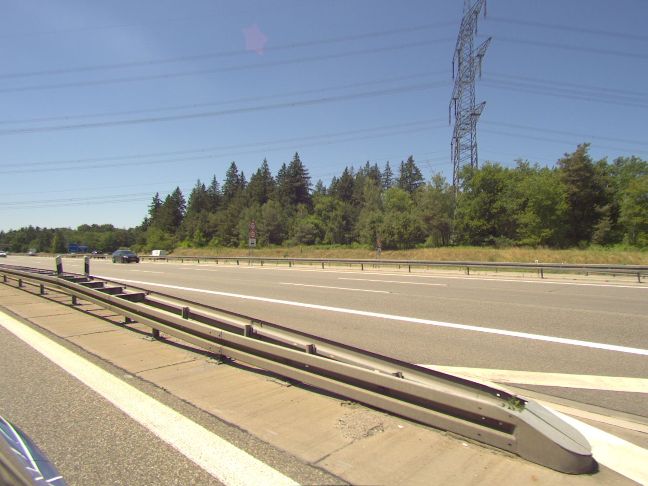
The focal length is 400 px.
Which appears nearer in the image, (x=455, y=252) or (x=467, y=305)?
(x=467, y=305)

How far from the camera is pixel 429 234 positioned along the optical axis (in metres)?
68.0

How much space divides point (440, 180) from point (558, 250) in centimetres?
2269

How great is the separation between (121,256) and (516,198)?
5720 cm

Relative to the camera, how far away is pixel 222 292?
14.3 metres

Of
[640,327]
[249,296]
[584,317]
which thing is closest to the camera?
[640,327]

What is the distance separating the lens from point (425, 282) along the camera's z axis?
700 inches

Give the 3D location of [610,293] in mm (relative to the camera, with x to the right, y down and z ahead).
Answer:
(9175, 1579, 12510)

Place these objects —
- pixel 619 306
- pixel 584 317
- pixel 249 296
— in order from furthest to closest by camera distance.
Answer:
pixel 249 296, pixel 619 306, pixel 584 317

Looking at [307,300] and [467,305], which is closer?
[467,305]

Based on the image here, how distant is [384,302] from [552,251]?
45.6 meters

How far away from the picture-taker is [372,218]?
71503 mm

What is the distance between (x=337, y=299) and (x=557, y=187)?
175 ft

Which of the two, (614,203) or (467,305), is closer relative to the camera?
(467,305)

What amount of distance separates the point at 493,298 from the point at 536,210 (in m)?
50.2

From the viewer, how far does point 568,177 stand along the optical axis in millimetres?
59255

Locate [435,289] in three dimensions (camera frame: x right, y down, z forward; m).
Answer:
(4.08, 1.64, 14.49)

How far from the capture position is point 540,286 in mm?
15005

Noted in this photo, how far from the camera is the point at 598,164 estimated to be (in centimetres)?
6667

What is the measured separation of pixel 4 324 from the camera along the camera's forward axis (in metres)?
9.00

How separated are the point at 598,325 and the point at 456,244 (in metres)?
64.0

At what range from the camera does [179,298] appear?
12.8 metres

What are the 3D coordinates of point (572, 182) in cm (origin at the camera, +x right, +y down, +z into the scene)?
(3749, -887, 5908)
